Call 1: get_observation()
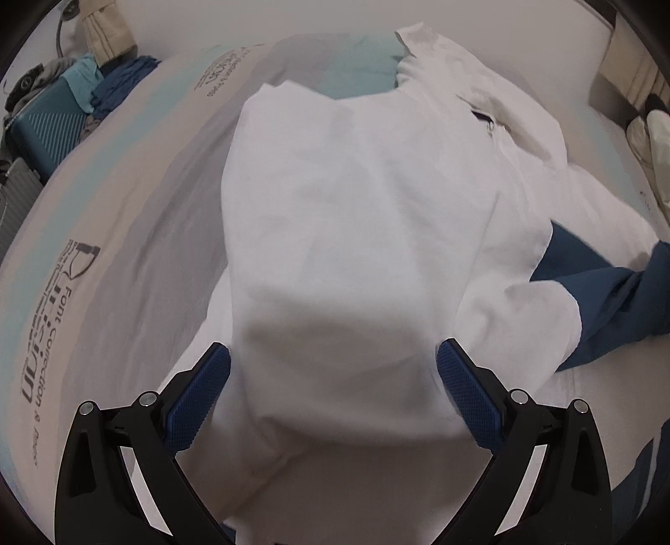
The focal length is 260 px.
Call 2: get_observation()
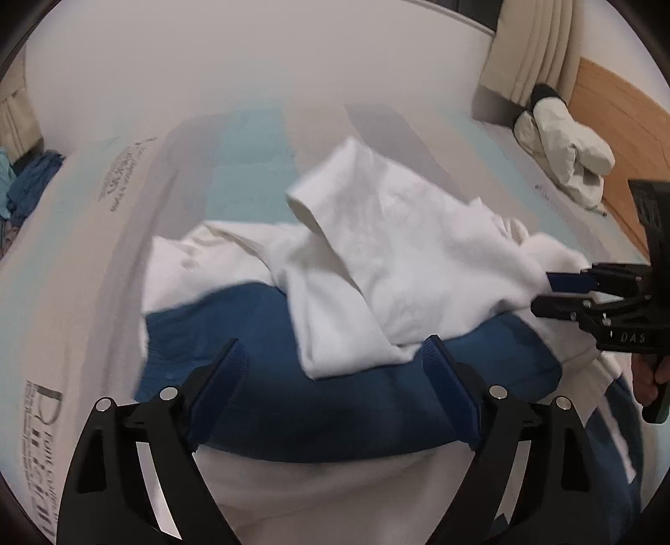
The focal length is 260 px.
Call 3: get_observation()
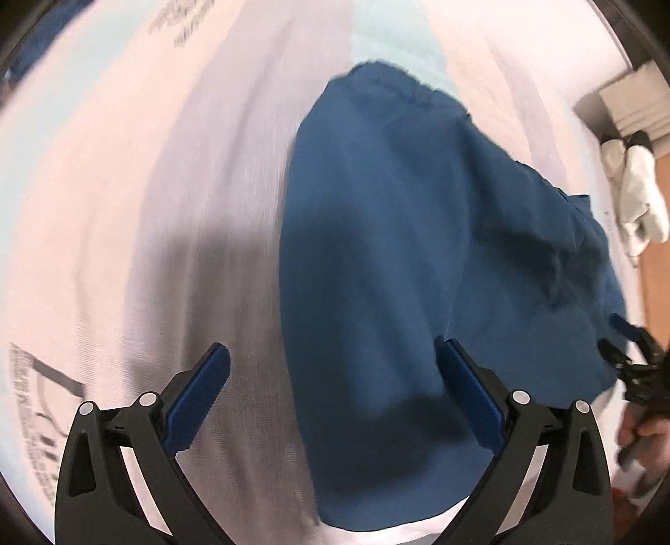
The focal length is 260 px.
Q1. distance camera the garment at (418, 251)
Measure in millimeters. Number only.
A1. 120

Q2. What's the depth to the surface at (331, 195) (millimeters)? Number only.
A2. 121

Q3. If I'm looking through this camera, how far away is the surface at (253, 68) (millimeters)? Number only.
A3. 153

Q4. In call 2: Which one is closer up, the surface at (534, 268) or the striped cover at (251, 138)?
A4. surface at (534, 268)

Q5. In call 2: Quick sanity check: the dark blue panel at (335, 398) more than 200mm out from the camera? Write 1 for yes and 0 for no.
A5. 0

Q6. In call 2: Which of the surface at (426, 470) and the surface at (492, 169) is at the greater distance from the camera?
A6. surface at (492, 169)

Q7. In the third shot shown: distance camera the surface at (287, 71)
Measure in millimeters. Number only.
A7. 161

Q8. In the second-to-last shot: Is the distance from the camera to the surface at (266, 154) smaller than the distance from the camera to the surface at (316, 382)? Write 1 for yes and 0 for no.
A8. 0

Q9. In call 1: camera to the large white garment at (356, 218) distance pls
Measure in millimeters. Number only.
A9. 129

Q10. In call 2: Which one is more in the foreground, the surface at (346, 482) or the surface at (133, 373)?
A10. surface at (346, 482)

